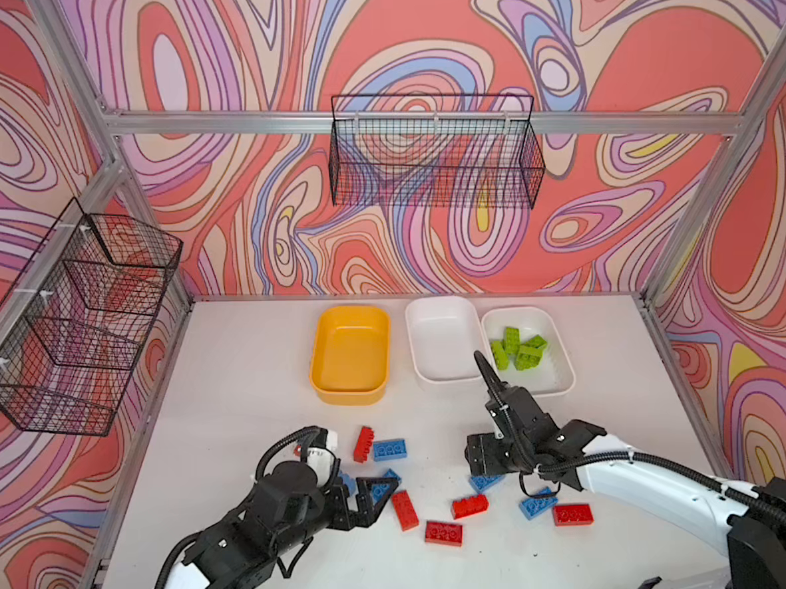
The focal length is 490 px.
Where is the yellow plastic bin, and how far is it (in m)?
(351, 363), 1.095 m
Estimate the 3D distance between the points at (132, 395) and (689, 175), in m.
1.287
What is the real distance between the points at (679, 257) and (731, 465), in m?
0.489
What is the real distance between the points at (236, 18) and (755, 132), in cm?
97.0
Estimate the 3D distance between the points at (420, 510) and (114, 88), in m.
0.948
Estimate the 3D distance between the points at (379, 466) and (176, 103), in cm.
78.9
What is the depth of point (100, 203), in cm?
86.7
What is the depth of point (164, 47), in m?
0.845
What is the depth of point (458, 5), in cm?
81.7
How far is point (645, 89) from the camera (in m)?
0.920
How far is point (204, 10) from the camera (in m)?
0.810
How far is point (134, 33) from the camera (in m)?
0.831
